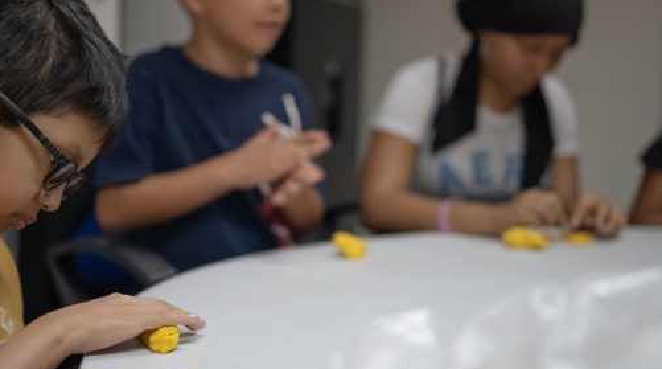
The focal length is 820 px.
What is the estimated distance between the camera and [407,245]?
132cm

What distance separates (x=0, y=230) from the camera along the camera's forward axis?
2.61ft

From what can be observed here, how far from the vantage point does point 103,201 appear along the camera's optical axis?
1363 millimetres

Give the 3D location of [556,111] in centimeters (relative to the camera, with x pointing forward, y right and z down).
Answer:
(182, 49, -16)

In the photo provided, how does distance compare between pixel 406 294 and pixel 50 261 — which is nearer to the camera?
pixel 406 294

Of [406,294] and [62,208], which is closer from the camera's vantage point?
[406,294]

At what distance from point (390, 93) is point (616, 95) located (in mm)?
1494

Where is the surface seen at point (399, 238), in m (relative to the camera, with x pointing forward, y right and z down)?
(1.37, 0.11, 0.09)

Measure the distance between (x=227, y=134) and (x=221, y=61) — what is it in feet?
0.46

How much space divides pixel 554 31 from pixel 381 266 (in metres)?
0.66

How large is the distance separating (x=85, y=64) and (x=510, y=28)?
1021 mm

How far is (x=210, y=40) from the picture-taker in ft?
4.95

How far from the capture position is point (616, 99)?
293cm

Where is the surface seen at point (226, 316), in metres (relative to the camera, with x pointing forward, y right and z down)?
(0.85, -0.11, 0.14)

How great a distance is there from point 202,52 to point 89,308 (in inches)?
34.6

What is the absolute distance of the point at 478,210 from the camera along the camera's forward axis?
4.82 feet

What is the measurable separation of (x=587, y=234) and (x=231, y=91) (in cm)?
68

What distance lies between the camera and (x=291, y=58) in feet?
8.07

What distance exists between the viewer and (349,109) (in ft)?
9.66

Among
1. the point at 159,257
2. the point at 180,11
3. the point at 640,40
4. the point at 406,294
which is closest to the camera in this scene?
the point at 406,294

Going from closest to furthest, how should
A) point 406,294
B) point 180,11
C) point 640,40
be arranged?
point 406,294 → point 180,11 → point 640,40

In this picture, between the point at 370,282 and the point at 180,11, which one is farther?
the point at 180,11

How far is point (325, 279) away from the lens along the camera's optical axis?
107 cm
